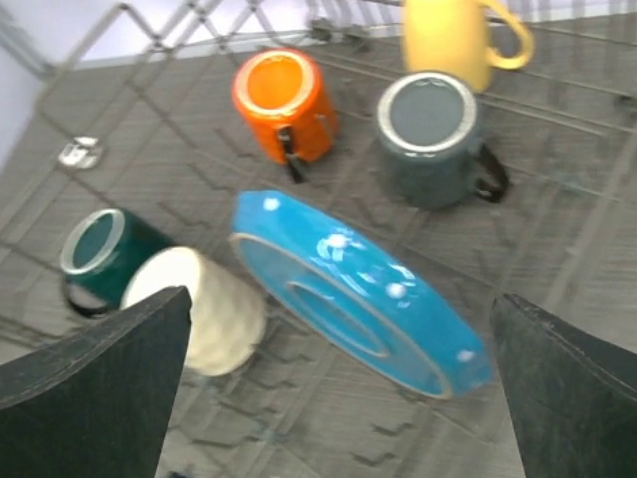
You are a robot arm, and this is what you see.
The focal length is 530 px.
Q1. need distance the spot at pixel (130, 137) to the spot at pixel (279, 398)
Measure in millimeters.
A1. 447 mm

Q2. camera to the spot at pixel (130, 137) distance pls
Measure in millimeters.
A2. 744 mm

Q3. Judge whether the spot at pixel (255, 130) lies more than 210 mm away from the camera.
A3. yes

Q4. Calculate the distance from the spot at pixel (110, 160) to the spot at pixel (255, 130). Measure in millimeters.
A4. 316 mm

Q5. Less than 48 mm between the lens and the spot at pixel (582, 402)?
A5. no

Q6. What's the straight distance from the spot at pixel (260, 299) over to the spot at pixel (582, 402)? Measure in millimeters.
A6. 401 mm

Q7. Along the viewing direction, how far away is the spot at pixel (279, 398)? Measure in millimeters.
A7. 480 mm

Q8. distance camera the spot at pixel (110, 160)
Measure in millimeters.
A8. 737 mm

